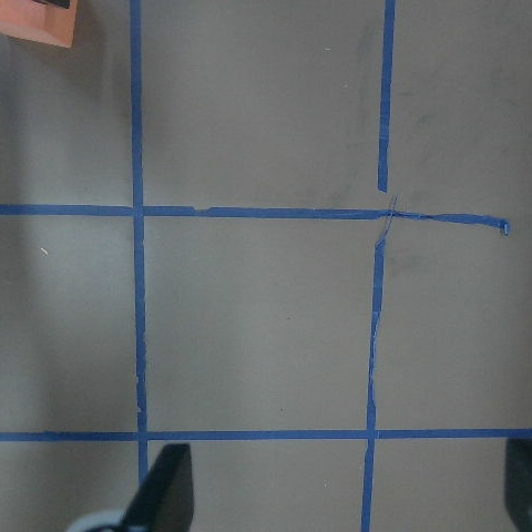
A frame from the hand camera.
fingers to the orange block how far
~17.5 inches

